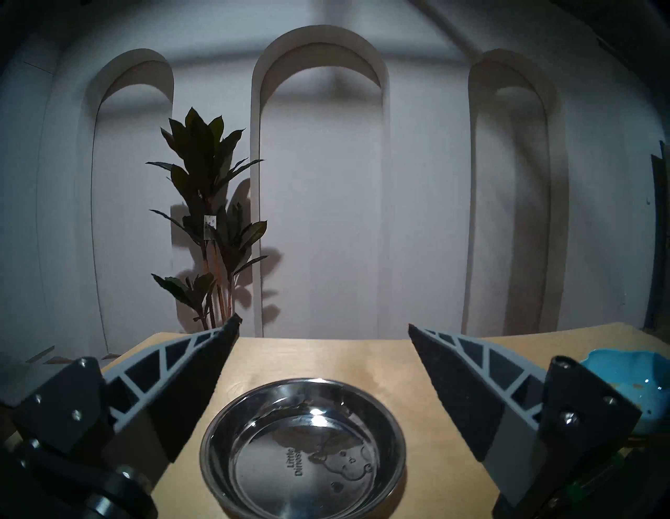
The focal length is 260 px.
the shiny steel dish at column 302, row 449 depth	0.8 feet.
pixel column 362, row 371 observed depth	1.3 feet.
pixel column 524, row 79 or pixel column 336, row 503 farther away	Pixel column 524, row 79.
